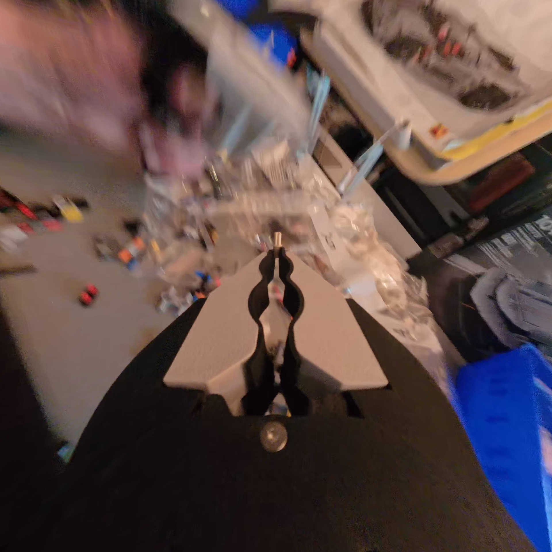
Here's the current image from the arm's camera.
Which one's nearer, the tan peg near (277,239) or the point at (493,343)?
The tan peg near (277,239) is closer to the camera.

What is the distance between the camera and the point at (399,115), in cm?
It's roughly 25.5cm from the lens.

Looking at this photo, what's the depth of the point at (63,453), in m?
It's about 0.138m away.

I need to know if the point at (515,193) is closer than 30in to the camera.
yes

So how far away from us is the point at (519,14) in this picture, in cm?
I'd estimate 25.6cm.

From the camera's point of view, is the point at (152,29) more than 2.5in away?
yes

